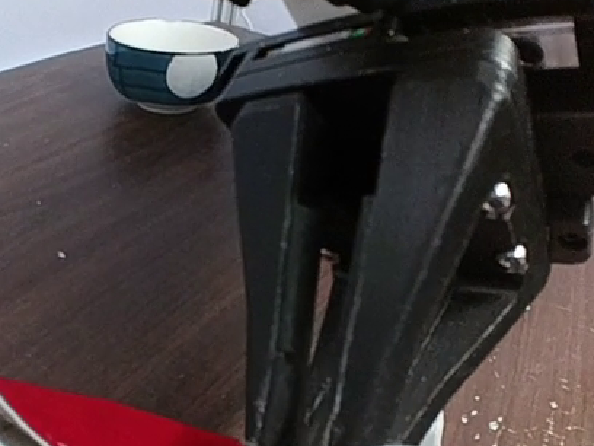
Quick sanity check: point (243, 150) more than 2 inches out from the camera? Return a boolean.

True

Quick sanity check: point (498, 72) more than 2 inches out from the camera? Return a boolean.

True

Quick sanity check: point (520, 121) more than 5 inches out from the camera? Return a boolean.

False

Quick sanity check: point (270, 296) more than 9 inches out from the camera? Return a boolean.

False

Quick sanity check: point (369, 408) more than 6 inches out from the camera? Return a boolean.

False

Quick sanity check: point (374, 26) more than 5 inches out from the camera? Return a boolean.

False

How far away from the viewer does point (482, 241) sit?

Roughly 3.7 inches

